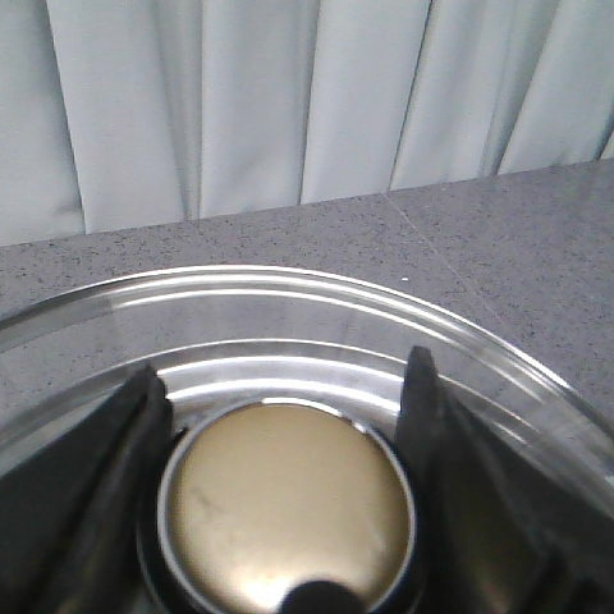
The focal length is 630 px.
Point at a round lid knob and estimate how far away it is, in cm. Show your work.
Pixel: (284, 495)
Endpoints: (160, 507), (412, 507)
Size in pixels = 412 - 160 = 252 px
True size ≈ 3.8 cm
Distance = focal length × true size / size in pixels = 630 × 3.8 / 252 = 9.5 cm
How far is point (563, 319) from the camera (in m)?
0.475
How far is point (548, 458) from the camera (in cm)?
17.1
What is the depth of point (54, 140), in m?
0.453
